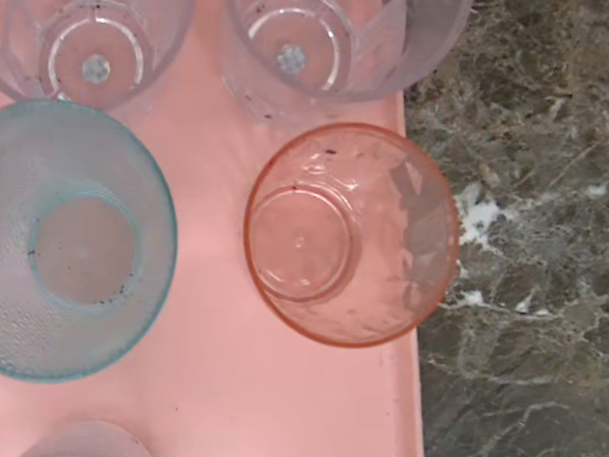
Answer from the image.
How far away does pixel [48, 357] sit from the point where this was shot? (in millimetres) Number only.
174
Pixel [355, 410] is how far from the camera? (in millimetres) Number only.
312
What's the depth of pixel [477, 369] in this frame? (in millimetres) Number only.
331
